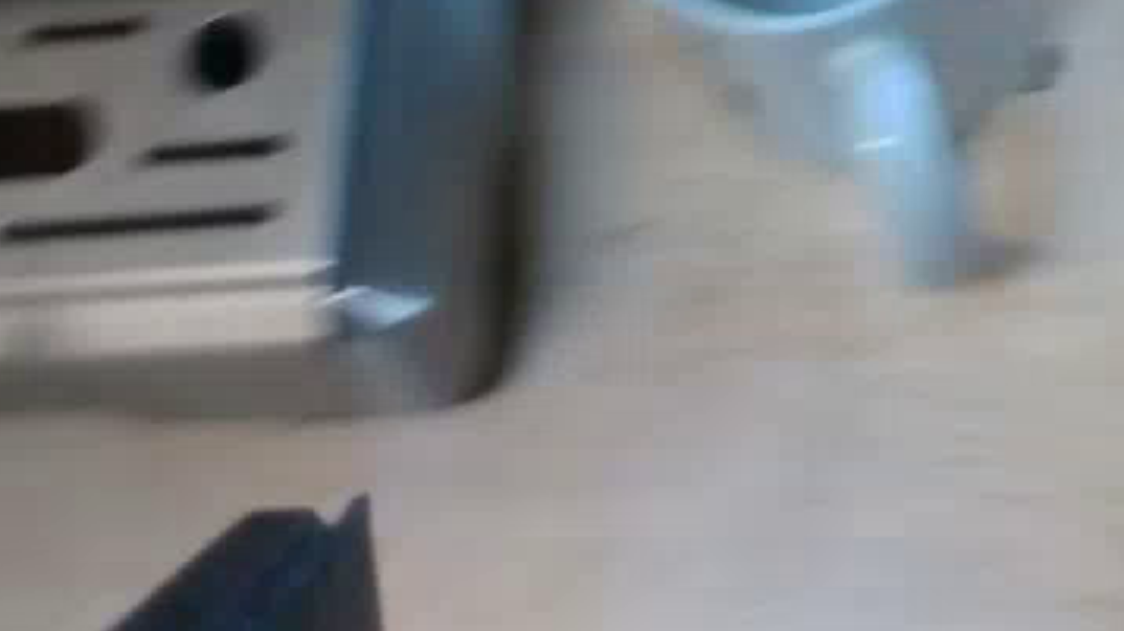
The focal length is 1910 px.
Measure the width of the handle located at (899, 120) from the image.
Approx. 1.9 centimeters.

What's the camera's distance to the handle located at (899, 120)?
Approx. 38.6 centimeters.

